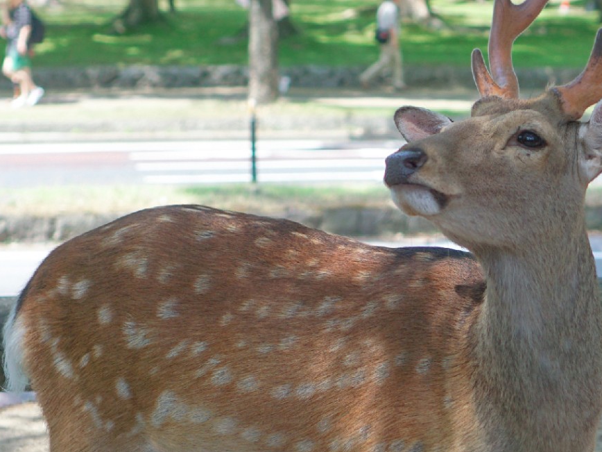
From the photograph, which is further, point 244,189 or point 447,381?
point 244,189

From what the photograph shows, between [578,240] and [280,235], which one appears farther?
[280,235]

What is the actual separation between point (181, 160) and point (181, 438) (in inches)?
482

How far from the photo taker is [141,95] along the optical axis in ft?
72.3

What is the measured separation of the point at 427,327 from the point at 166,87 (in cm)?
2003

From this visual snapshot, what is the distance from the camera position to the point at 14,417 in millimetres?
6372

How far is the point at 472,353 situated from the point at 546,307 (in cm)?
24

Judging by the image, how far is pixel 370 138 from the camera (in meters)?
17.6

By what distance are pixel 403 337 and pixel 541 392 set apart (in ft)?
1.36

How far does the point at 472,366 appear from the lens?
3226 millimetres

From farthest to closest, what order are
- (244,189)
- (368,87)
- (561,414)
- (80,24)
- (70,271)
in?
1. (80,24)
2. (368,87)
3. (244,189)
4. (70,271)
5. (561,414)

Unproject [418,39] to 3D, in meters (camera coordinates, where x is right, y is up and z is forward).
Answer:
(2.51, 3.96, 28.04)

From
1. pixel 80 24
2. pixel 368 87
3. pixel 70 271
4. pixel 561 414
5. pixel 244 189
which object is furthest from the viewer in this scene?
pixel 80 24

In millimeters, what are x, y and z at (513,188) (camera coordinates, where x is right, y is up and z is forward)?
(489, 86, 3004)

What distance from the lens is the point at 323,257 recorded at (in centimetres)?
365

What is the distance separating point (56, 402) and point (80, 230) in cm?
755

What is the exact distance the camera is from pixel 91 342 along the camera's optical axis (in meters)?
3.60

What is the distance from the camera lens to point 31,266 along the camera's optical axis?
400 inches

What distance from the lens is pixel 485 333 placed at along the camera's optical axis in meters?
3.21

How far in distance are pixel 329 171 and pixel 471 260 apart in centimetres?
1111

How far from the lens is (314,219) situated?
10913 mm

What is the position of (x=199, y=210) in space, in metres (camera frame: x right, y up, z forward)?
(-0.30, 0.05, 3.88)

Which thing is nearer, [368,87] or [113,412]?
[113,412]
